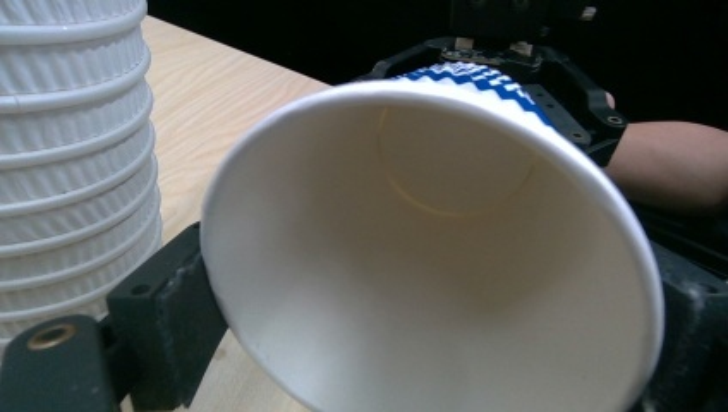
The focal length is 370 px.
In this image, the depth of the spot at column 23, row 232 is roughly 103 mm.
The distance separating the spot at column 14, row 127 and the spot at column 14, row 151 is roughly 7 mm.
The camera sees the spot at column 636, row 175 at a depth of 334 mm.
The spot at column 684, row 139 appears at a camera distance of 328 mm.
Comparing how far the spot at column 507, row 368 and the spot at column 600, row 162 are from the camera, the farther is the spot at column 600, row 162.
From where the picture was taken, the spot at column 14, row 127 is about 88 mm away.
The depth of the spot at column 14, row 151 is 90 mm.
